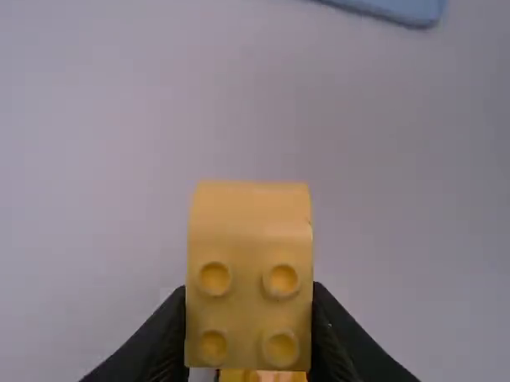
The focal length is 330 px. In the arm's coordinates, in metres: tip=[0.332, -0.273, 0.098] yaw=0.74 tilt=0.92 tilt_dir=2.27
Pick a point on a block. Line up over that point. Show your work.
Block: pixel (249, 259)
Going straight down, the gripper lands at: (249, 302)
Offset right in the picture ≈ -0.002 m
Offset up in the picture ≈ 0.008 m
Picture right, in the arm's axes = (cos(yaw), sin(yaw)) = (cos(0.74), sin(0.74)) = (0.738, 0.674)
Picture up, in the arm's axes = (-sin(yaw), cos(yaw)) = (-0.674, 0.738)
Move = offset right · picture right + offset up · picture up = -0.002 · (0.738, 0.674) + 0.008 · (-0.674, 0.738) = (-0.007, 0.005) m
New position = tip + move = (0.332, -0.273) + (-0.007, 0.005) = (0.325, -0.268) m
Distance to move = √((-0.007)² + 0.005²) = 0.009 m
Lined up before moving (within 0.02 m)? 0.009 < 0.02, so yes
